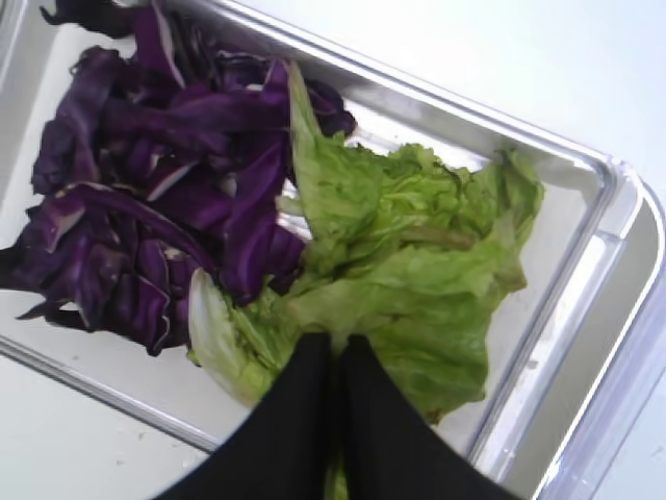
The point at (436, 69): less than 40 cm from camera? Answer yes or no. yes
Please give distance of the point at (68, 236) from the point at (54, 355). 6.3 cm
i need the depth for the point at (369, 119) 19.5 cm
